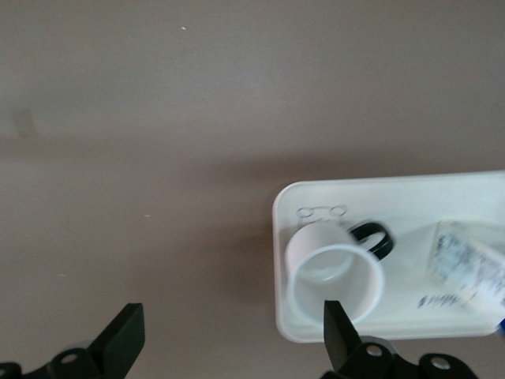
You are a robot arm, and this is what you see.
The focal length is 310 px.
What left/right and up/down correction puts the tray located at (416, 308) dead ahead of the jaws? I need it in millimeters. 227 right, then 114 down
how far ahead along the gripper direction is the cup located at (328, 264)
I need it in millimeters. 225
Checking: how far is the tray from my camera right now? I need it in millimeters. 408
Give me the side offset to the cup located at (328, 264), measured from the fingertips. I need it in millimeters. 105 right
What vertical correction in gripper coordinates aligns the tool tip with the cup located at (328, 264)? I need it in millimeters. 50 down
